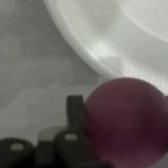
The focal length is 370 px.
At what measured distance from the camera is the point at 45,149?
12.7cm

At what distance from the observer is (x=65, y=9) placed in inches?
8.16

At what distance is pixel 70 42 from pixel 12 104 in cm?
8.8

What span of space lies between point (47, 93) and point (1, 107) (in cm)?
3.9

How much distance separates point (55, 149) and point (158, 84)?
13.7 cm

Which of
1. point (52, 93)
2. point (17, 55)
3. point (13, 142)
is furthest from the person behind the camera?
point (52, 93)

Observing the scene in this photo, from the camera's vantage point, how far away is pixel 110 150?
142 mm

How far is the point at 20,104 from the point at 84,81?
0.05m

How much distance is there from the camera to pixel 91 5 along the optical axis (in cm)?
21.6

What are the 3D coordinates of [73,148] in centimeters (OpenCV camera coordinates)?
(-0.4, 2.1, 12.0)

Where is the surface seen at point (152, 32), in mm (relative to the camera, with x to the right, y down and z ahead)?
(44, -34, 242)

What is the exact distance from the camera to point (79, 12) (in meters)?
0.21

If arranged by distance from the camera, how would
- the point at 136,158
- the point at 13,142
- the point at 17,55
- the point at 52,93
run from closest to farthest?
the point at 13,142 < the point at 136,158 < the point at 17,55 < the point at 52,93

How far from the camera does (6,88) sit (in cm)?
27.2

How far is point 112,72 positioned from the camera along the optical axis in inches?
9.17

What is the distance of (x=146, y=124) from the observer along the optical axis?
0.463 feet

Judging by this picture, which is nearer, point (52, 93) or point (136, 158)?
point (136, 158)

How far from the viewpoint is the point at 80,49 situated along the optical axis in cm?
22.2

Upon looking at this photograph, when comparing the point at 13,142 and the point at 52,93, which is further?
the point at 52,93

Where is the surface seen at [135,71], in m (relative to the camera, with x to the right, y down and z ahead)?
(0.033, -0.008, 0.239)

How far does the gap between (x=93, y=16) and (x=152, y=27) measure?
4.4cm
